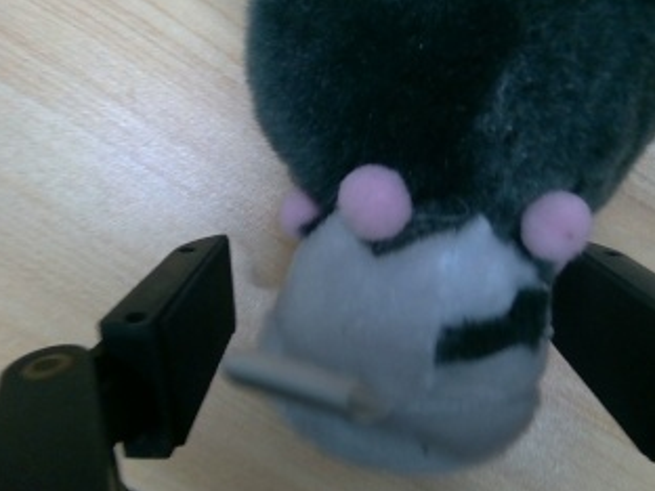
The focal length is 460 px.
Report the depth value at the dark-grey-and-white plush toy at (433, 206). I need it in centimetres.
About 6.3 centimetres.
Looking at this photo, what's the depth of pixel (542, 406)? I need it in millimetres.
Close to 115 millimetres.
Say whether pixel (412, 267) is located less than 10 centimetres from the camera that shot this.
yes
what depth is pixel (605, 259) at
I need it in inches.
That's 3.1 inches.
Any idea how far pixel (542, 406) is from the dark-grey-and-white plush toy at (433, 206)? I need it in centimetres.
Straight line: 8.2 centimetres.
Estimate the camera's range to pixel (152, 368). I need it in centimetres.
It's about 6.5 centimetres away.
